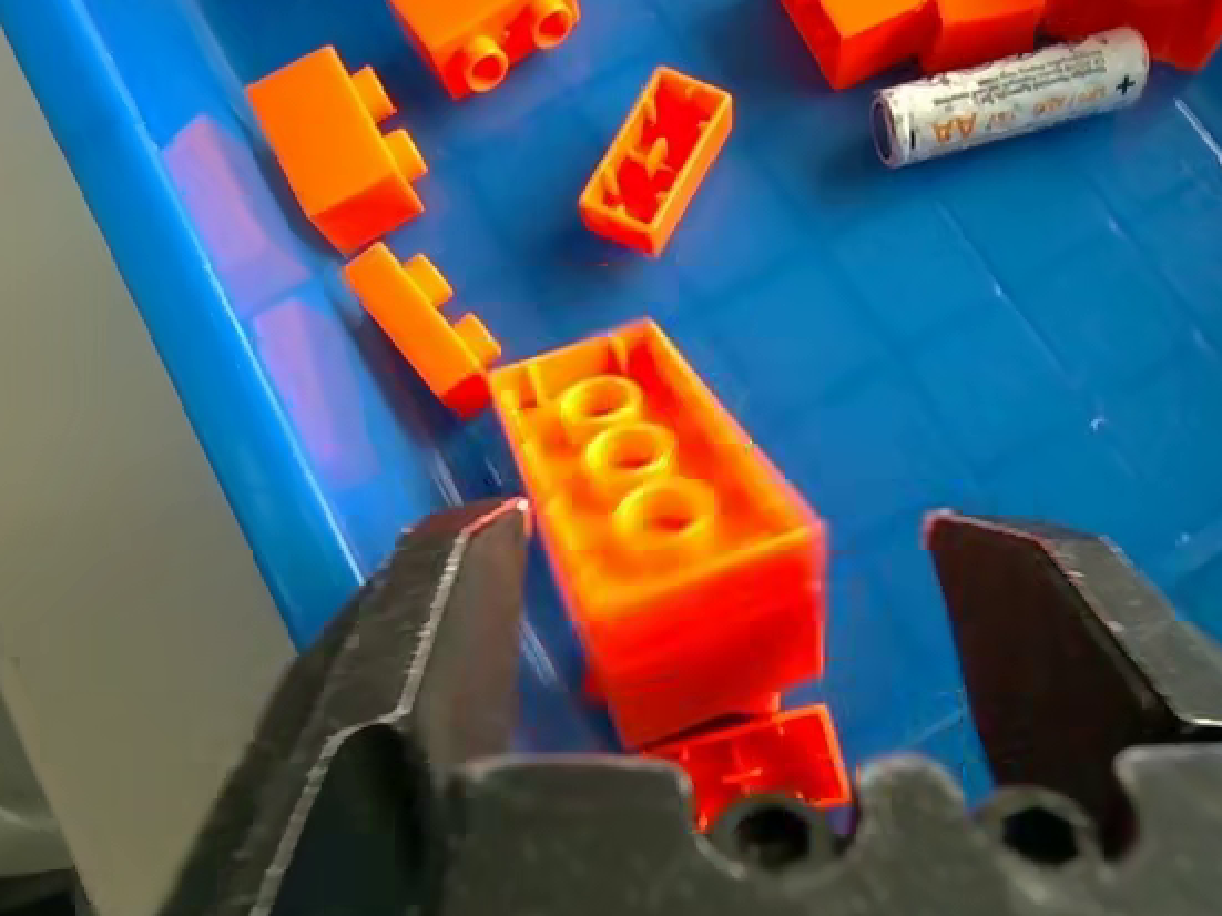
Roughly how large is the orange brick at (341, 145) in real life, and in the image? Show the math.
Physical size ≈ 3.5 cm
Edge pixels: (295, 63), (388, 229)
Size in the image = √((388 − 295)² + (229 − 63)²) = 190 px
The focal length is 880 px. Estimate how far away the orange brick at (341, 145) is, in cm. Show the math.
Distance = focal length × physical size / size in the image = 880 × 3.5 / 190 = 16.2 cm
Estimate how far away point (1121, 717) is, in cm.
6.6
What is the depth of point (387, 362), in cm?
16.3
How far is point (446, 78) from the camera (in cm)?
17.2
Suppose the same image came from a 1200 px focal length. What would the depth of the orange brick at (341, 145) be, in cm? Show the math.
Distance = focal length × physical size / size in the image = 1200 × 3.5 / 190 = 22.1 cm
